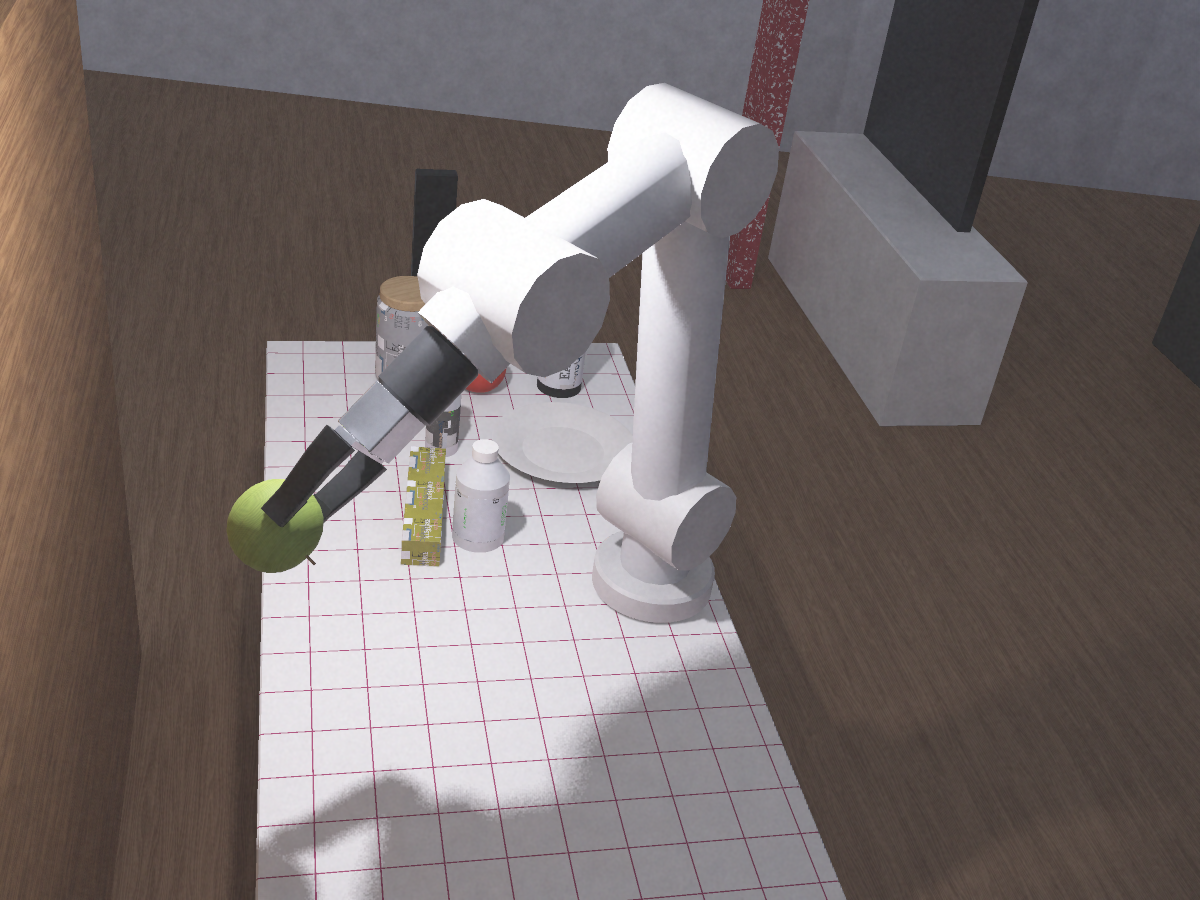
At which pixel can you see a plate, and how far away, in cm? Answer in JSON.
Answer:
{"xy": [560, 441], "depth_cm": 178.0}

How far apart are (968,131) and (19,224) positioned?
2388mm

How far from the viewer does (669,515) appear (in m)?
1.422

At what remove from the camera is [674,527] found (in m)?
1.416

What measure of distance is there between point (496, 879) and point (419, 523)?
0.482 meters

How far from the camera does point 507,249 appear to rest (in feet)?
3.391

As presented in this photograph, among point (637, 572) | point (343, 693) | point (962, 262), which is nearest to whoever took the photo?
point (343, 693)

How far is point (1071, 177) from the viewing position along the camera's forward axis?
15.287 ft

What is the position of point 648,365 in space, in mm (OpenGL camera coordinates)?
(49, 86, -1336)

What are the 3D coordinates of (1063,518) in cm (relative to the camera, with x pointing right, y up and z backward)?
(102.2, -15.1, -289.5)

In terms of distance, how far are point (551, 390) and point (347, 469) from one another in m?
0.776

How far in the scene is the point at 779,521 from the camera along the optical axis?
2.758 meters

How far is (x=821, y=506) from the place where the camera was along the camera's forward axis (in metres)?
2.822

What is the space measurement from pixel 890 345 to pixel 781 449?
1.197 feet

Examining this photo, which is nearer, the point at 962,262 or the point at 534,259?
the point at 534,259

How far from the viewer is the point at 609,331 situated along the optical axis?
3363mm

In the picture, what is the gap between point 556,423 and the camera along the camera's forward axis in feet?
5.946

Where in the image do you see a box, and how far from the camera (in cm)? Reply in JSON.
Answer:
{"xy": [423, 507], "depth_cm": 156.6}

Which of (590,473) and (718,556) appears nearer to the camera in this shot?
(590,473)
